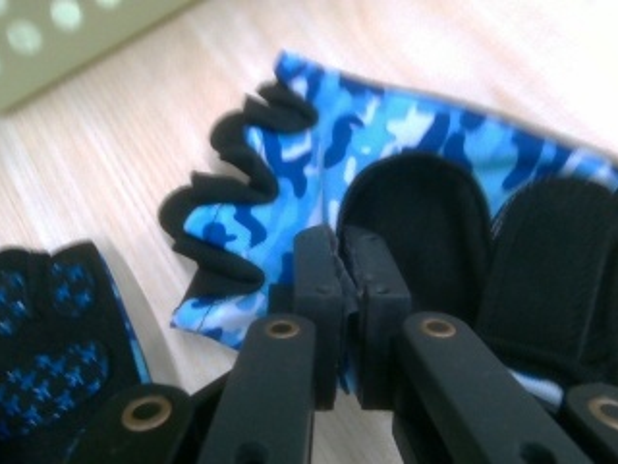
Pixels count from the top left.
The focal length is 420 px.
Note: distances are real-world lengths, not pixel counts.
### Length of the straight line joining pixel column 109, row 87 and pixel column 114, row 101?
7 millimeters

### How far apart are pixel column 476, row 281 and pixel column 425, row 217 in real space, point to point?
19 millimeters

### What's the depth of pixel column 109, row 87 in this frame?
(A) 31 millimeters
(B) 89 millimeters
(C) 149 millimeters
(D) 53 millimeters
(C)

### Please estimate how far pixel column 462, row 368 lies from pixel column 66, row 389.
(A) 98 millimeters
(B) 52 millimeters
(A)

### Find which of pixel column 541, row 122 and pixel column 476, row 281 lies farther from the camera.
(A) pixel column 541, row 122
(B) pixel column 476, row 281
(A)

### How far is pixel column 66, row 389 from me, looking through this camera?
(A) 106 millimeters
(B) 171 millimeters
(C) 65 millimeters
(A)

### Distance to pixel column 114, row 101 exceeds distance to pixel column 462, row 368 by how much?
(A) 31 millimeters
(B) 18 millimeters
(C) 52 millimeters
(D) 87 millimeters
(D)

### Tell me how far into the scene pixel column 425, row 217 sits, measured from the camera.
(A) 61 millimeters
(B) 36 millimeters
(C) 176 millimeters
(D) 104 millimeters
(D)

